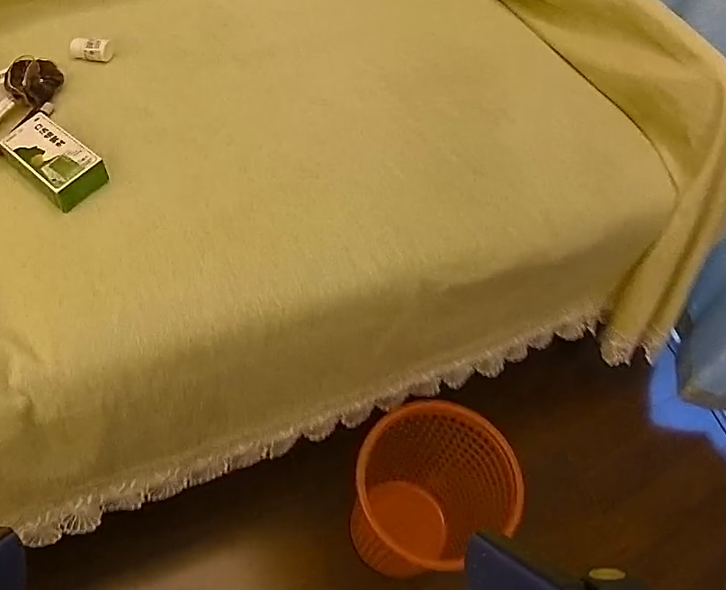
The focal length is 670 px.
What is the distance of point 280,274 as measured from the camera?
1.977ft

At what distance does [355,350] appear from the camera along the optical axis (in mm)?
702

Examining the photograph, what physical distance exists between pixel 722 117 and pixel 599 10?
25.4 centimetres

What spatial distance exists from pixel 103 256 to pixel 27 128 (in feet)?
0.57

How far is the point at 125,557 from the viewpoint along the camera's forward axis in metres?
0.78

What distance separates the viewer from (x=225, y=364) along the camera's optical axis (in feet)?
1.97

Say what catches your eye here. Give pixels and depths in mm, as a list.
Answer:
- yellow-covered sofa (309,206): 656 mm
- green-and-white cardboard box (55,163): 581 mm

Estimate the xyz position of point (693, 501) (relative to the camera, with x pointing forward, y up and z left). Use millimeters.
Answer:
(1082, -349, -614)

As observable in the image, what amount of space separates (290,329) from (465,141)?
0.33 meters

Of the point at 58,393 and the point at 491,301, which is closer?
the point at 58,393

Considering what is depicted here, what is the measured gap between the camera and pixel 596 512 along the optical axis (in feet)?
3.34

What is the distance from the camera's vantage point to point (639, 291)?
952 millimetres

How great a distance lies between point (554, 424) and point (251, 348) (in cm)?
66.6

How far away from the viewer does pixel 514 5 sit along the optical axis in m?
1.06

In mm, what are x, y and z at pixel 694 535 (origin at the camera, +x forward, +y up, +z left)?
(1041, -399, -606)

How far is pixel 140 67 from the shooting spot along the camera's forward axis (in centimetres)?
72.9

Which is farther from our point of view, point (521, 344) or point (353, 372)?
point (521, 344)

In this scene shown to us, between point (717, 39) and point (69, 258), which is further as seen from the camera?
point (717, 39)
